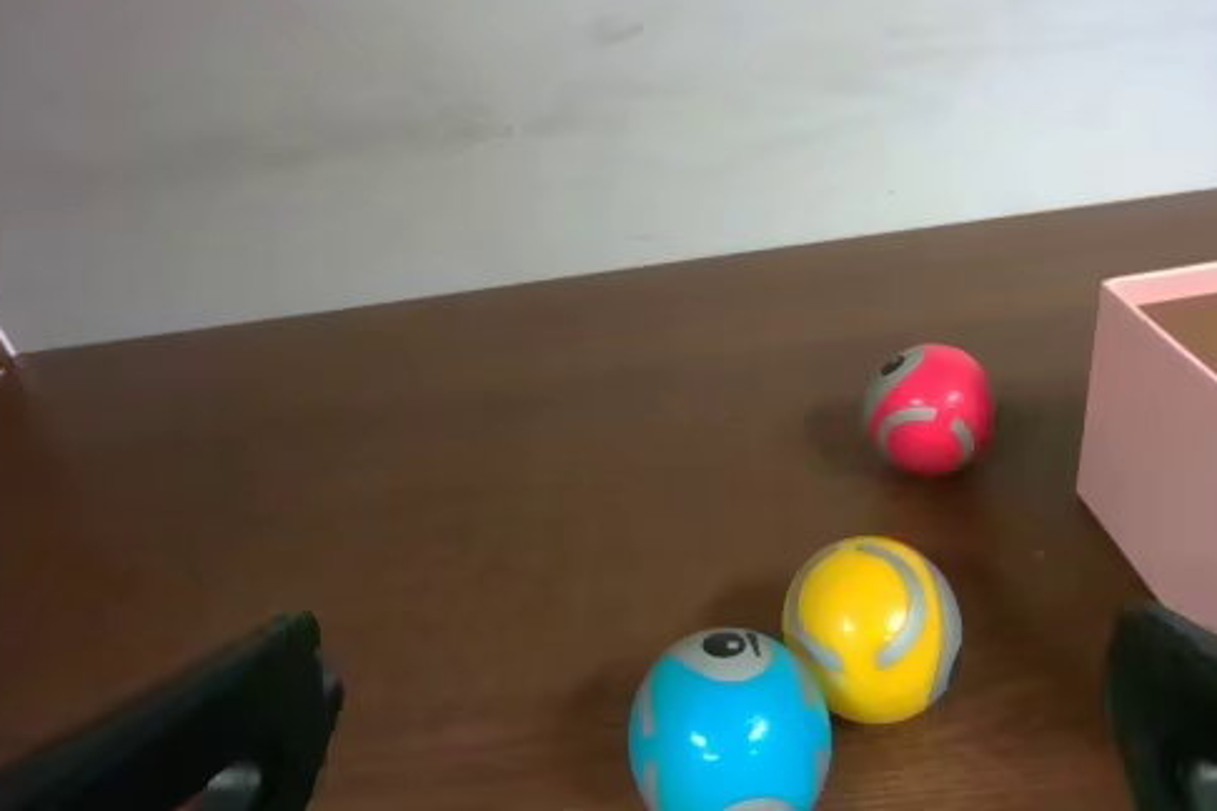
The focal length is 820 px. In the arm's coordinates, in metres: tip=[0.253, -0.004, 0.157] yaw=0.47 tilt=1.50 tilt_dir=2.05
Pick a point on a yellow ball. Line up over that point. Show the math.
Yellow ball: pixel (870, 601)
Going straight down, the gripper lands: below the picture
Offset right in the picture ≈ 0.030 m
Offset up in the picture ≈ 0.115 m
Picture right, in the arm's axes = (cos(yaw), sin(yaw)) = (cos(0.47), sin(0.47)) = (0.892, 0.453)
Picture up, in the arm's axes = (-sin(yaw), cos(yaw)) = (-0.453, 0.892)
Move = offset right × picture right + offset up × picture up = 0.030 × (0.892, 0.453) + 0.115 × (-0.453, 0.892) = (-0.025, 0.116) m
New position = tip + move = (0.253, -0.004) + (-0.025, 0.116) = (0.228, 0.112) m
Length of the move = √((-0.025)² + 0.116²) = 0.119 m
Lined up before moving (within 0.02 m)? 0.119 ≥ 0.02, so no
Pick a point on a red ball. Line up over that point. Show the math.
Red ball: pixel (927, 401)
Going straight down, the gripper lands: below the picture
Offset right in the picture ≈ 0.070 m
Offset up in the picture ≈ 0.229 m
Picture right, in the arm's axes = (cos(yaw), sin(yaw)) = (cos(0.47), sin(0.47)) = (0.892, 0.453)
Picture up, in the arm's axes = (-sin(yaw), cos(yaw)) = (-0.453, 0.892)
Move = offset right × picture right + offset up × picture up = 0.070 × (0.892, 0.453) + 0.229 × (-0.453, 0.892) = (-0.041, 0.236) m
New position = tip + move = (0.253, -0.004) + (-0.041, 0.236) = (0.212, 0.232) m
Length of the move = √((-0.041)² + 0.236²) = 0.240 m
Lined up before moving (within 0.02 m)? 0.240 ≥ 0.02, so no
